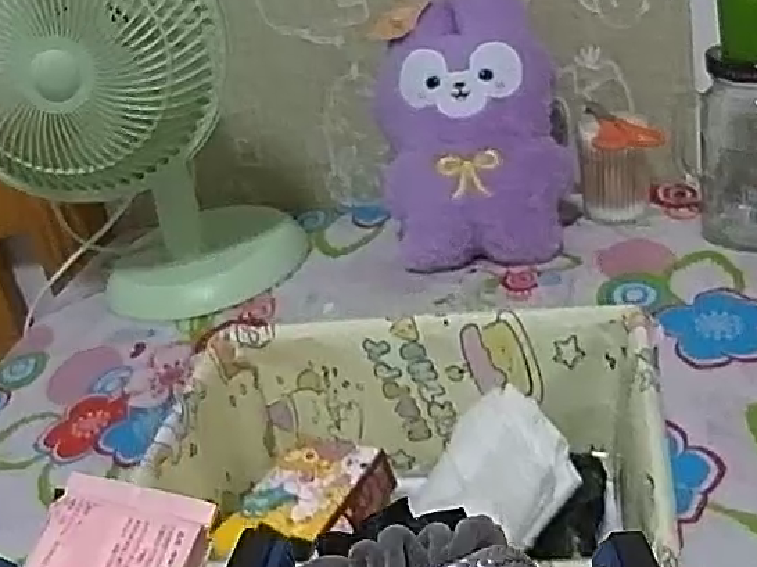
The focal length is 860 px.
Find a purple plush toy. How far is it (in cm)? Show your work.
Pixel: (483, 180)
Opposite edges: (386, 137), (549, 118)
Size in the image = sqrt((549 - 386)**2 + (137 - 118)**2) = 164 px
True size ~ 12.2 cm
Depth = focal length * true size / size in the image = 860 * 12.2 / 164 = 64.0 cm
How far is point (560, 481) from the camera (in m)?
0.319
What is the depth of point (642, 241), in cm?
62.5
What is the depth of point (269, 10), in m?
0.677
